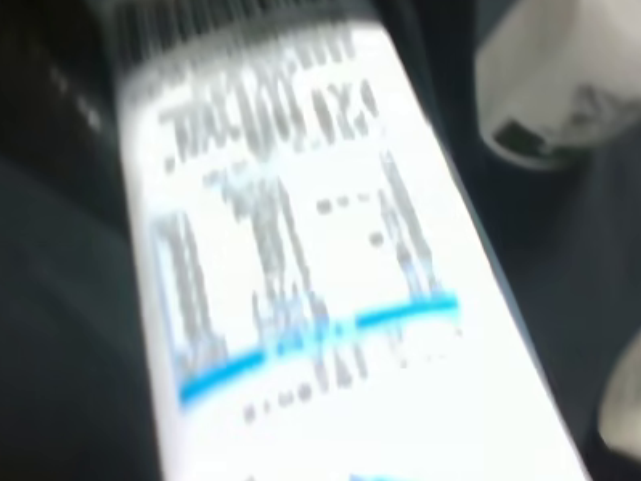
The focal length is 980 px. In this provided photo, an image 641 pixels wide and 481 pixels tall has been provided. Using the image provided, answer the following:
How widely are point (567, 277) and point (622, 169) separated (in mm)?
38

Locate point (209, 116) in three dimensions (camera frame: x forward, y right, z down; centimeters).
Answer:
(11.6, -1.3, -1.5)

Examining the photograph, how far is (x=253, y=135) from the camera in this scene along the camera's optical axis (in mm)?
113

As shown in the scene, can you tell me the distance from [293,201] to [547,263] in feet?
0.69

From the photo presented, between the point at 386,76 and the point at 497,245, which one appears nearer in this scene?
the point at 386,76

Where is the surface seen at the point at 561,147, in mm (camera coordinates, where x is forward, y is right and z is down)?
(280, 68, -26)

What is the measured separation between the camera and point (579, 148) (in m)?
0.28

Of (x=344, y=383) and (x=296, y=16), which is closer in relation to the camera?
(x=344, y=383)

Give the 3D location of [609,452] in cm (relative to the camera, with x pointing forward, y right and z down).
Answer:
(29.9, 8.6, 6.3)

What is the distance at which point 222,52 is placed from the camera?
4.80 inches

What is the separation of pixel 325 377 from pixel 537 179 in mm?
224

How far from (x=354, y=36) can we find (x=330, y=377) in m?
0.05

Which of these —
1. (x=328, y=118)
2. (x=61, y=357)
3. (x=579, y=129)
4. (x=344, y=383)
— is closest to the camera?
(x=344, y=383)

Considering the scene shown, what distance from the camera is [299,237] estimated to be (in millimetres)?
104

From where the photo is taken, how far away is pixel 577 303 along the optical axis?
0.30 m

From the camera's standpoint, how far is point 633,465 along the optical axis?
0.30 meters

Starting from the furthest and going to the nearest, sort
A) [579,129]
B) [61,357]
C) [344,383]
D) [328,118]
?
[61,357] > [579,129] > [328,118] > [344,383]

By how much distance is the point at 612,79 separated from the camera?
0.765 feet

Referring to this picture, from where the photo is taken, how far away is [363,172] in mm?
108

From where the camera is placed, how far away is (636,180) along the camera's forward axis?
1.017ft

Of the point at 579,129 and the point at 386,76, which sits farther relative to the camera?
the point at 579,129

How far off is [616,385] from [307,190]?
0.21 metres
